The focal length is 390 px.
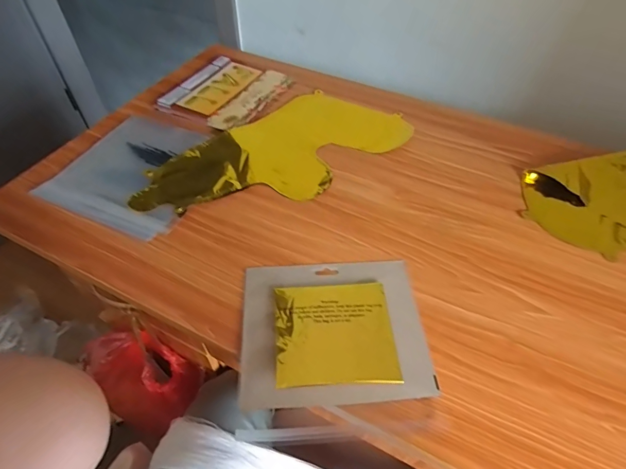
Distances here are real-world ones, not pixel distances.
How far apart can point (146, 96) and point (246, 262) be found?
1.351 feet

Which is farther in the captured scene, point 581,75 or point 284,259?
point 581,75

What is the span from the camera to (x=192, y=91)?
27.18 inches

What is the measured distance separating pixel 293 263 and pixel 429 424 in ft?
0.756

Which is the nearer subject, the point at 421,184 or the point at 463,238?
the point at 463,238

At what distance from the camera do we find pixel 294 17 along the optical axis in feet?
3.214

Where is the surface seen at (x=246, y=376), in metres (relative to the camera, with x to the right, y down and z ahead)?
(-0.065, 0.138, 0.376)

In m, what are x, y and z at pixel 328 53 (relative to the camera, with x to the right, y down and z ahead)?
(0.044, -0.507, 1.084)

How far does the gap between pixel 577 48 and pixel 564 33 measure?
2.12 inches

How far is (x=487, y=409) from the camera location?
14.48 inches

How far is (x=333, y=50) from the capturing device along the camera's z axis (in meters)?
1.072

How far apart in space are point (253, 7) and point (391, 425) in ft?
3.110

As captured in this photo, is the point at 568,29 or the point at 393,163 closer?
the point at 393,163

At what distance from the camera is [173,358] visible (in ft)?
2.065

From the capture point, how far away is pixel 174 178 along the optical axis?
1.841ft

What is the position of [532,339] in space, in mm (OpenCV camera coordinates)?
(233, 112, 413)

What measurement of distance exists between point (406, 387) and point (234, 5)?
0.913 meters

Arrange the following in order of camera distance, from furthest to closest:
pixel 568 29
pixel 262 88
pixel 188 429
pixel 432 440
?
pixel 568 29 → pixel 262 88 → pixel 188 429 → pixel 432 440

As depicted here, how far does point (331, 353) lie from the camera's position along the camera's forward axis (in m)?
0.390

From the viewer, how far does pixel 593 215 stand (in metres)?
0.532

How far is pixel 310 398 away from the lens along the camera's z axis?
369mm

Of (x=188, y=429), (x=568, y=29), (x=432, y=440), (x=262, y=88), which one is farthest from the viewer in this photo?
(x=568, y=29)
